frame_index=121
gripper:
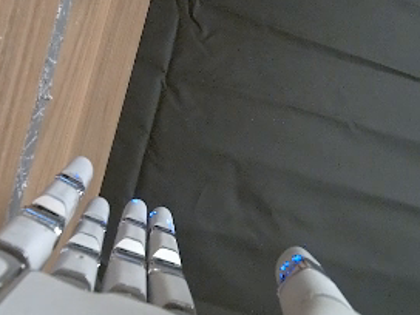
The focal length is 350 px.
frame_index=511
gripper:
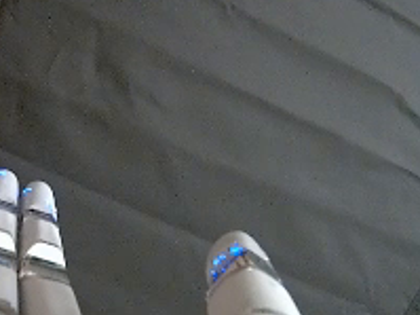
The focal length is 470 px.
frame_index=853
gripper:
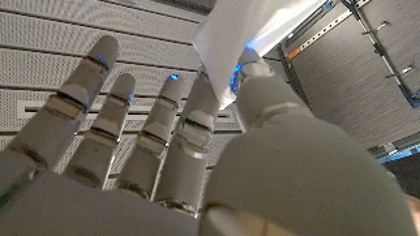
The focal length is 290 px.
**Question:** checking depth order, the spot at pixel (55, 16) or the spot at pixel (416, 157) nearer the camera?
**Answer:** The spot at pixel (55, 16)

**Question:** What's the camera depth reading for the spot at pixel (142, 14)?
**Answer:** 1.771 m

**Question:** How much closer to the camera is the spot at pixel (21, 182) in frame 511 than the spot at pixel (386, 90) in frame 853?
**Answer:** 1.390 m

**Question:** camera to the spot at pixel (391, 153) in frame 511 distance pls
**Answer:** 0.799 m

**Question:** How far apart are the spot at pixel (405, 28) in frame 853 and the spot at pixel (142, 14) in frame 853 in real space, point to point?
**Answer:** 1.573 m

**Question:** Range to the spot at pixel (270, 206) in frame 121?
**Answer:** 0.509 m

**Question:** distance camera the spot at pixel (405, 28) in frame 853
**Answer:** 1.920 m

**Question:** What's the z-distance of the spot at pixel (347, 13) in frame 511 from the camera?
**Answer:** 0.744 m

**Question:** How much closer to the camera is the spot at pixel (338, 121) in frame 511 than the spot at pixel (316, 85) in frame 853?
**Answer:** 1.657 m

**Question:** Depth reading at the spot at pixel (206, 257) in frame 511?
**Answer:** 0.731 m

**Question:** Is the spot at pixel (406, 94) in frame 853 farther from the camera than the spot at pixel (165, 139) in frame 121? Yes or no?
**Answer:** Yes

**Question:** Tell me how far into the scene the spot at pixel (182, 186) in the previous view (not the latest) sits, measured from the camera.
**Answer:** 0.703 m

